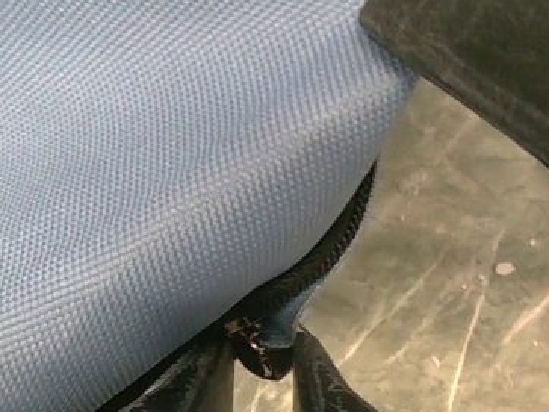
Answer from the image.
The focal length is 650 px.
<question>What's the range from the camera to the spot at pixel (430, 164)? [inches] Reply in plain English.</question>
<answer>From the viewpoint of this photo, the spot at pixel (430, 164) is 9.6 in away.</answer>
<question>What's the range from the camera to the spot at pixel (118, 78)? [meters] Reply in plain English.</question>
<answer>The camera is separated from the spot at pixel (118, 78) by 0.144 m.</answer>
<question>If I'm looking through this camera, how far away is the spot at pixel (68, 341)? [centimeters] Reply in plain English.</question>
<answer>The spot at pixel (68, 341) appears at a camera distance of 12.6 cm.</answer>
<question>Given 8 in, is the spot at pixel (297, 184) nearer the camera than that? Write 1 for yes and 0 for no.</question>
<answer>1</answer>
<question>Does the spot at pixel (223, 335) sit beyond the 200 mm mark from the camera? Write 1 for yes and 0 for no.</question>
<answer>0</answer>
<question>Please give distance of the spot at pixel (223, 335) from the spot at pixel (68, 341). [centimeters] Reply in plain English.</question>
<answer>The spot at pixel (68, 341) lies at a distance from the spot at pixel (223, 335) of about 3.0 cm.</answer>
